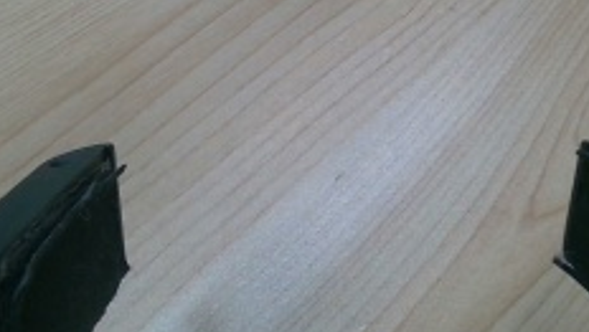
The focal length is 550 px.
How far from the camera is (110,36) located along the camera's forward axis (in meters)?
0.190

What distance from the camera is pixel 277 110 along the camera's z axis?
7.06 inches

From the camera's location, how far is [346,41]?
191 mm

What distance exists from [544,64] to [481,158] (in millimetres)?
45

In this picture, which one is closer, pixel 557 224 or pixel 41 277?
pixel 41 277

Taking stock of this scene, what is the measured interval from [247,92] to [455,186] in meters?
0.073

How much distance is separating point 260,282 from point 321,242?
0.069 ft

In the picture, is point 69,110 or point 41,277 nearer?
point 41,277

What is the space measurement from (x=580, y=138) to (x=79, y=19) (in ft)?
0.571

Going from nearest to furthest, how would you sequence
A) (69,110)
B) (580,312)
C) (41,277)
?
1. (41,277)
2. (580,312)
3. (69,110)

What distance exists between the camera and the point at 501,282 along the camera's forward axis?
6.19 inches

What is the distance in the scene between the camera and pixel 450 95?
0.183 meters

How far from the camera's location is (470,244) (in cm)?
16.2

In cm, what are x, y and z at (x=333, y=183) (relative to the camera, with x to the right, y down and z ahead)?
(1.2, 0.5, 16.9)

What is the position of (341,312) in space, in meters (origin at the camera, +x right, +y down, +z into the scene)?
(0.013, 0.040, 0.153)

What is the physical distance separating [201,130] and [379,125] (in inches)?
2.24

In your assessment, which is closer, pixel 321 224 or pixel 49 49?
pixel 321 224

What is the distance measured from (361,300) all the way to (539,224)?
0.058 m

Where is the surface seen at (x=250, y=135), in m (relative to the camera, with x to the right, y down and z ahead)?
(-0.014, -0.010, 0.175)

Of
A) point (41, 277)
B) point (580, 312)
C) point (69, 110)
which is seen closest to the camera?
point (41, 277)

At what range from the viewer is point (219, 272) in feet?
0.516

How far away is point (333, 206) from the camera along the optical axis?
16.6cm

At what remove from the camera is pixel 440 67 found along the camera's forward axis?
18.7 cm
